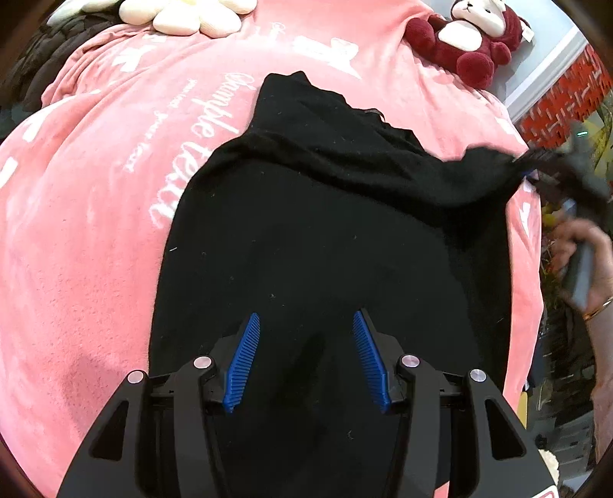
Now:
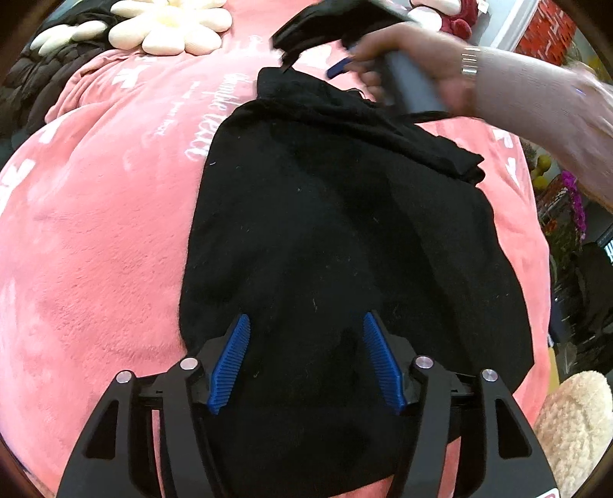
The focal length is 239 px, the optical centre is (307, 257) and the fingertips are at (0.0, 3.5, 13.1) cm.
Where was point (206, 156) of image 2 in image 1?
[172, 218]
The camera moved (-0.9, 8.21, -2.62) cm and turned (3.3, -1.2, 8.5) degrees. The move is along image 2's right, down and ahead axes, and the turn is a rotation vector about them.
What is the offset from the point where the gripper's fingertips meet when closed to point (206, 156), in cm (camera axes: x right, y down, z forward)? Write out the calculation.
In image 1: (172, 218)
Lens distortion: too large to triangulate
Depth by eye ≈ 17.8 cm
Right of the camera ≈ -8.6 cm
Down from the camera ≈ -8.7 cm
From the fingertips = (right, down, depth) − fingertips = (-8.6, -8.7, 17.8) − (0.0, 3.5, 13.1) = (-8.6, -12.2, 4.7) cm
Between the fingers? no
